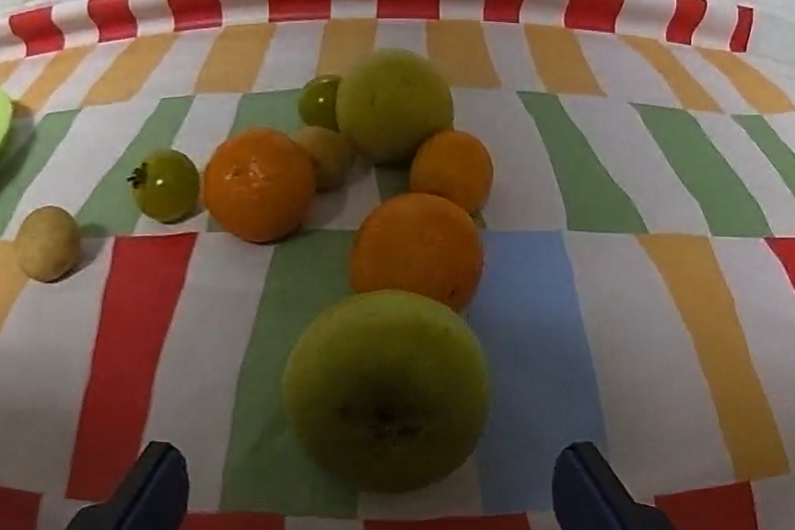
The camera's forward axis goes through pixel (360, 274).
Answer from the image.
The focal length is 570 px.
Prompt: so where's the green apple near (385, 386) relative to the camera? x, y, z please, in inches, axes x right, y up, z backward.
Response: (0.1, -0.8, -4.6)

